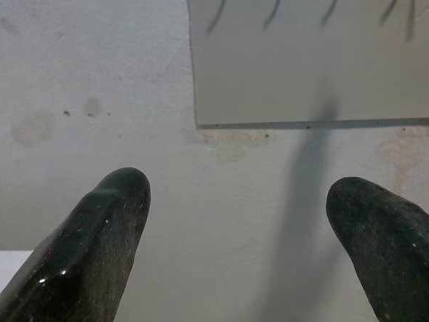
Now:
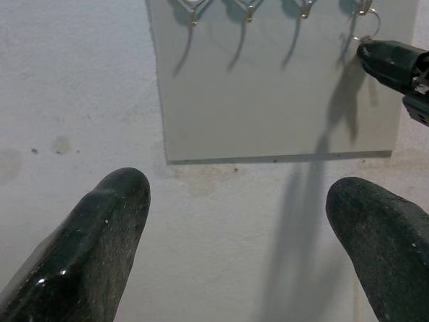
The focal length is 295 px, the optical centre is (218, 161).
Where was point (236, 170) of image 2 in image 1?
[267, 136]
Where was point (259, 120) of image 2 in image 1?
[293, 82]
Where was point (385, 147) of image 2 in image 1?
[428, 114]
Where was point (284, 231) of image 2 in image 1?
[314, 201]
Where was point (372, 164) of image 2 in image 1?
[413, 132]
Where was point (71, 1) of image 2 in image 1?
out of view
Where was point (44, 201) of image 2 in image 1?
[75, 164]
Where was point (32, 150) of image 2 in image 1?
[64, 112]
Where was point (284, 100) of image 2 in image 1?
[321, 61]
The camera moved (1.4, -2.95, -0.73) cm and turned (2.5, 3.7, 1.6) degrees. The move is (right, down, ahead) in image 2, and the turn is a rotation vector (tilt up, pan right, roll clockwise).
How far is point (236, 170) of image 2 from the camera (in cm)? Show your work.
In image 1: (267, 136)
Lens distortion: small
With the camera's turn undone = (267, 136) rotated by (-2.5, -3.7, -1.6) degrees = (247, 148)
Shift in y = 148 - 170 = -22 px
Pixels from centre = 148 - 161 = -13 px
Depth = (focal length * move down - pixels from centre * move ahead) / shift = (295 * (-2.95) - (-13) * (-0.73)) / (-22) = (-870.25 - 9.49) / (-22) = -879.74 / (-22) = 40.0 cm
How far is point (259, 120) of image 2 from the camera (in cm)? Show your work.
In image 1: (293, 82)
Lens distortion: small
With the camera's turn undone = (293, 82) rotated by (-2.5, -3.7, -1.6) degrees = (270, 95)
Shift in y = 95 - 120 = -25 px
Pixels from centre = 95 - 161 = -66 px
Depth = (focal length * move down - pixels from centre * move ahead) / shift = (295 * (-2.95) - (-66) * (-0.73)) / (-25) = (-870.25 - 48.18) / (-25) = -918.43 / (-25) = 36.7 cm
